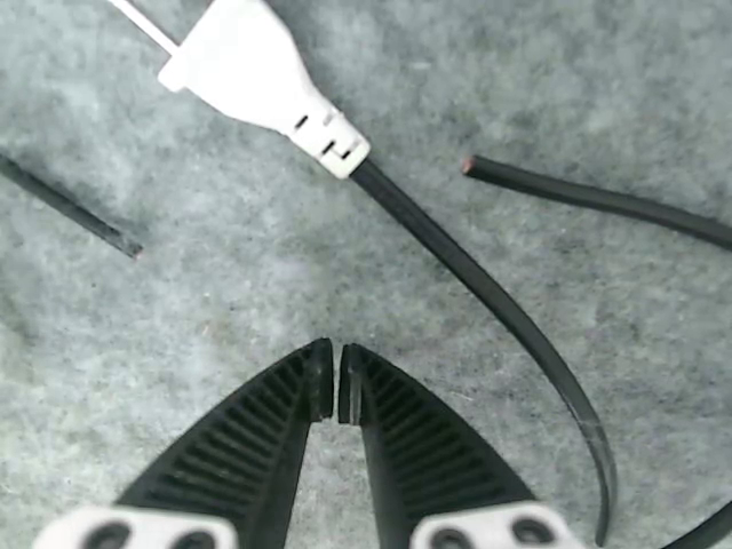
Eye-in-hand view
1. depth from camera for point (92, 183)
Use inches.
4.4 inches
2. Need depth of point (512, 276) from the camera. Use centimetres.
11.8 centimetres
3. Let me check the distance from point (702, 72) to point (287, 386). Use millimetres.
103 millimetres
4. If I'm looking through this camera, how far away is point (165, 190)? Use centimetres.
11.2 centimetres
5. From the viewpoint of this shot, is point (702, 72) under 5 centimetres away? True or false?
False
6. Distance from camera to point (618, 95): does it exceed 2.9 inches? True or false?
True
